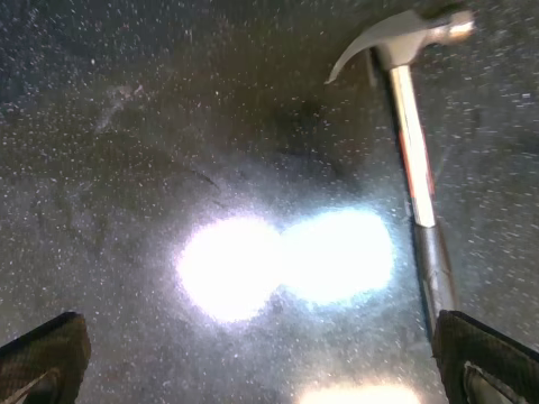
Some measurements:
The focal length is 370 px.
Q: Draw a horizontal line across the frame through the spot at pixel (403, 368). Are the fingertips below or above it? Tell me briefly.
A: In the frame, the fingertips are above the spot at pixel (403, 368).
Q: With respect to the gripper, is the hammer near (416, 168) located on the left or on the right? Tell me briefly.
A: Hmm, right.
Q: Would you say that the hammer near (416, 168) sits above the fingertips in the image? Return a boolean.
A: True.
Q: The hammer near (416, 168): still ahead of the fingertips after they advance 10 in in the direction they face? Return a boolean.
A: False
